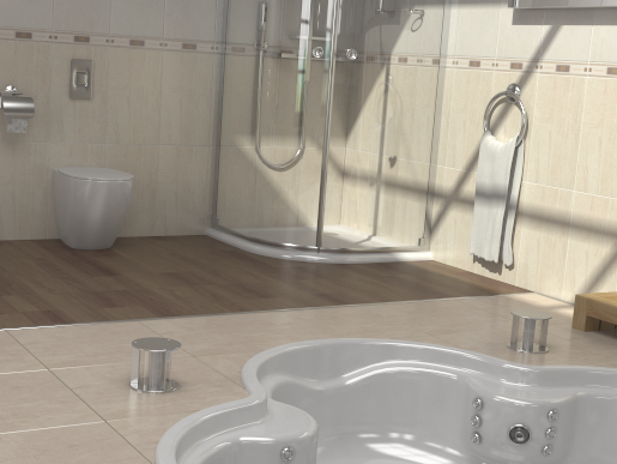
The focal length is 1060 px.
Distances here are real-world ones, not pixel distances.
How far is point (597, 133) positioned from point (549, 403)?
160 centimetres

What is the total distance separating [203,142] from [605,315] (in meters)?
2.53

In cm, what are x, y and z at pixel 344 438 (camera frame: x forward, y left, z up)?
(380, -13, -74)

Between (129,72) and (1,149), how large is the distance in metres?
0.79

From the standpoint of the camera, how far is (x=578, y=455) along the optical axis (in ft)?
12.0

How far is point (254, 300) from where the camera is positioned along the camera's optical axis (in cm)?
443

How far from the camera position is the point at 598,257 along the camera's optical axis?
469 centimetres

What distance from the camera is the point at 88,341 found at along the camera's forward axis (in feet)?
11.9

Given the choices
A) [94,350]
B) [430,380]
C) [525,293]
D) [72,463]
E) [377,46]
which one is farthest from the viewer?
[377,46]

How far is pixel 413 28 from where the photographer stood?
5394 millimetres

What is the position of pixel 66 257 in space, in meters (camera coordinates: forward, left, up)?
(5.05, 1.16, -0.12)

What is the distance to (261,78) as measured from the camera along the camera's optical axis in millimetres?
5442

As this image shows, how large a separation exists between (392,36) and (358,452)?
2.35 metres

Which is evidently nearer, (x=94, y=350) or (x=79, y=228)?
(x=94, y=350)

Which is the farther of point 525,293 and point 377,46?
point 377,46

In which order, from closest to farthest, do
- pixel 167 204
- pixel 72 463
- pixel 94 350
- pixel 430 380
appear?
pixel 72 463
pixel 94 350
pixel 430 380
pixel 167 204

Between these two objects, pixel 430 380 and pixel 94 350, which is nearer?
pixel 94 350

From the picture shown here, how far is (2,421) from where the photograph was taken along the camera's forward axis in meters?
2.80

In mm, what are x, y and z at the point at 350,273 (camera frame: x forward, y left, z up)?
(5140, -201, -202)

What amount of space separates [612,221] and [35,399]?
8.83 feet

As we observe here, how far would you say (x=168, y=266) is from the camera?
197 inches

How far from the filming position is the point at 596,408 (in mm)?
3651

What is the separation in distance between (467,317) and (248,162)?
168 centimetres
